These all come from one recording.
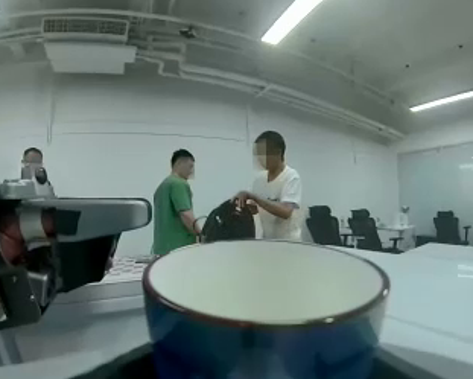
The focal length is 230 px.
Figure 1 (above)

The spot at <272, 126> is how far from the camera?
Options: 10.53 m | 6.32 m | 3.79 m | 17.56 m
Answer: 3.79 m
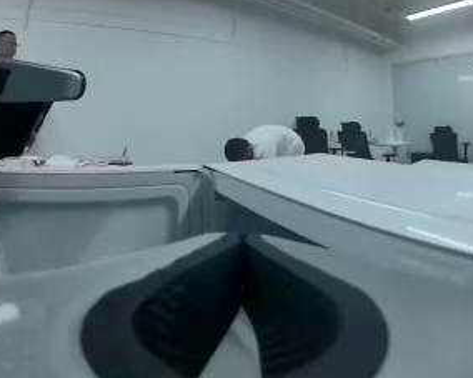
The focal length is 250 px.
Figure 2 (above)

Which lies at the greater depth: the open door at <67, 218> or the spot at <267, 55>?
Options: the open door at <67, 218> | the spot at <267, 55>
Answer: the spot at <267, 55>
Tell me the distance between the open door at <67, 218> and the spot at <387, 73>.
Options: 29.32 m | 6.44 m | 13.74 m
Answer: 6.44 m
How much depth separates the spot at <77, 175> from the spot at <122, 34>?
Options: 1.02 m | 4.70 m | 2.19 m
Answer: 2.19 m
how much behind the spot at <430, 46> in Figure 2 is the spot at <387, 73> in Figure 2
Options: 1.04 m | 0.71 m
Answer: 1.04 m
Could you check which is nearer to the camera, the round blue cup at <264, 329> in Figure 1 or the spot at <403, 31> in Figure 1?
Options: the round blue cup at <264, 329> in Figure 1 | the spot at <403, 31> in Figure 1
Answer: the round blue cup at <264, 329> in Figure 1
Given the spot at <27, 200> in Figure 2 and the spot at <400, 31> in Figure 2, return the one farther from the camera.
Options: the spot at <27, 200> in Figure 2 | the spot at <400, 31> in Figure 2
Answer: the spot at <400, 31> in Figure 2
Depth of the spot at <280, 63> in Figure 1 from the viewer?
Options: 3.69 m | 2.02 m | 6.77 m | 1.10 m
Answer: 3.69 m
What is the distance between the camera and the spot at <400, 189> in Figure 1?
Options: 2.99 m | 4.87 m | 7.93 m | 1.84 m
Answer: 4.87 m
